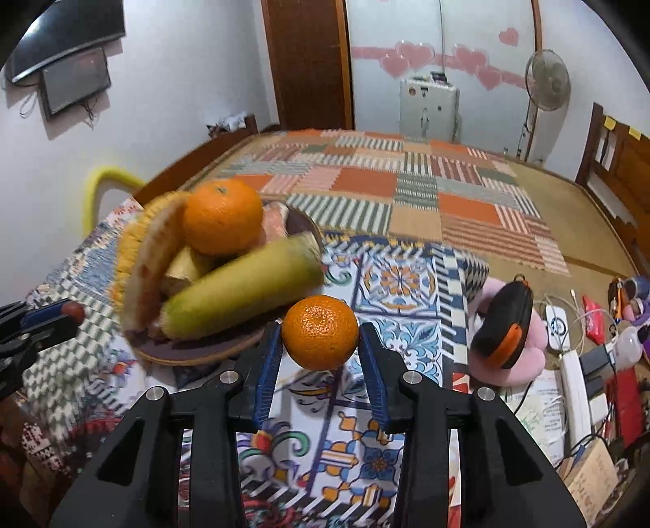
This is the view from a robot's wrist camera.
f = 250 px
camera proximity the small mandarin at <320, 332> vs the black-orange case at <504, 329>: the small mandarin
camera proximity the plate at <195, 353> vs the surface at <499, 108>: the plate at <195, 353>
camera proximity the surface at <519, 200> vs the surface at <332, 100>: the surface at <519, 200>
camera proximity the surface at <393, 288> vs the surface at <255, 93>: the surface at <393, 288>
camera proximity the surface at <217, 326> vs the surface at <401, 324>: the surface at <217, 326>
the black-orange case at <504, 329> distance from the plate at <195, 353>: 0.303 metres
